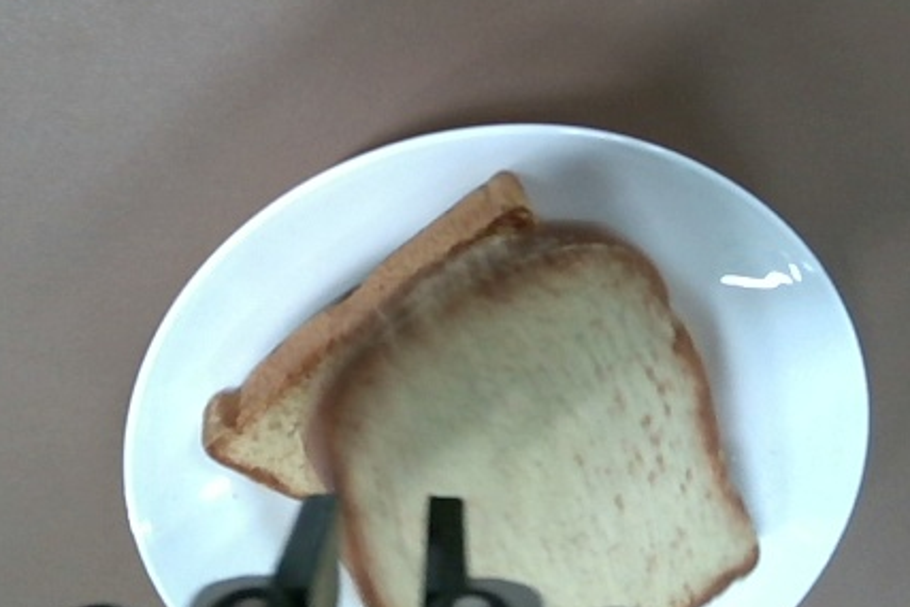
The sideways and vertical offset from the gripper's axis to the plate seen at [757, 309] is 10.4 centimetres right and 3.3 centimetres up.
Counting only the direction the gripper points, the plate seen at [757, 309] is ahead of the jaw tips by 8.1 centimetres.
